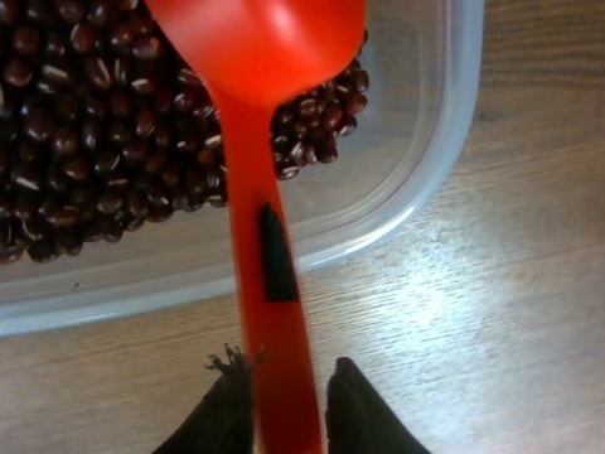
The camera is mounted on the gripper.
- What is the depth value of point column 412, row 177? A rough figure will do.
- 10 centimetres.
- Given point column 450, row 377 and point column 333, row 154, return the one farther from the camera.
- Point column 450, row 377.
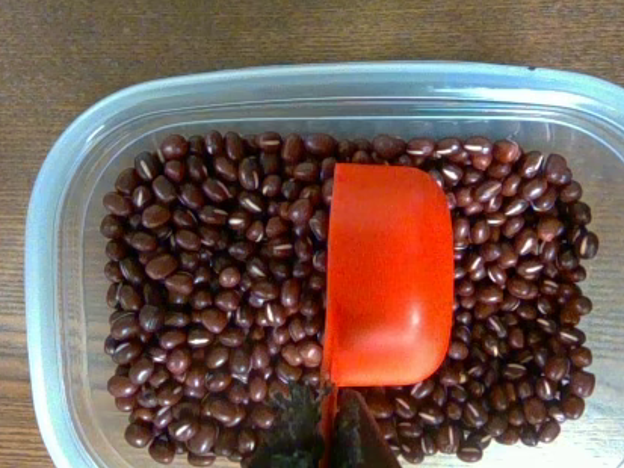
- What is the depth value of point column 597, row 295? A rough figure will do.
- 17 centimetres.
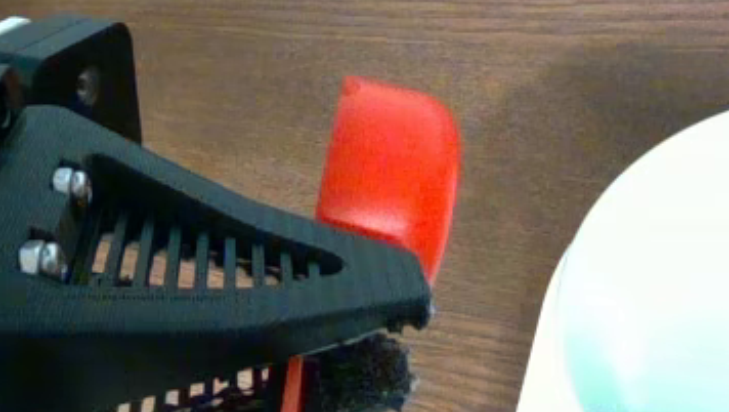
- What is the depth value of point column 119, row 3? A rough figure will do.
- 44 centimetres.
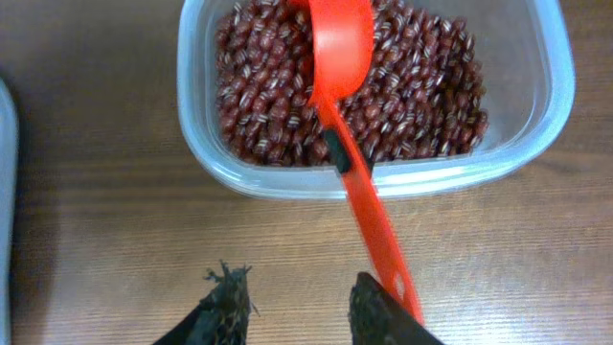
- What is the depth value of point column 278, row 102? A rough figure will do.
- 14 centimetres.
